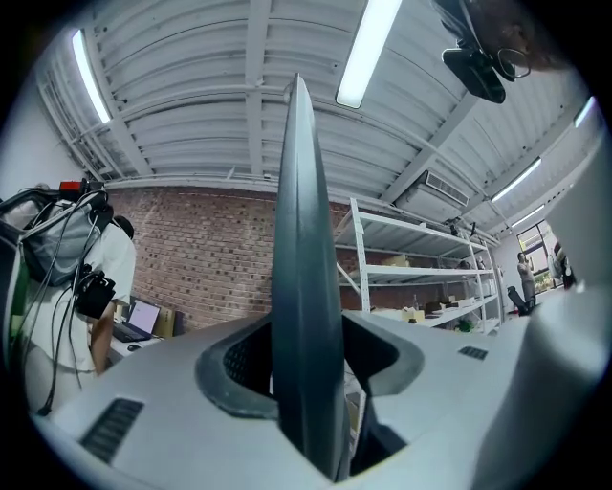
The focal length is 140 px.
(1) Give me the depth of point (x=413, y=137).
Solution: 122.8 centimeters
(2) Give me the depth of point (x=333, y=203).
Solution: 191.4 centimeters
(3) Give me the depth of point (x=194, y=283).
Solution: 116.4 centimeters
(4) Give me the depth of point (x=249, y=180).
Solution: 165.5 centimeters
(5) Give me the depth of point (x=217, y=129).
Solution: 125.5 centimeters
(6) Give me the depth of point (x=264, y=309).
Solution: 122.6 centimeters
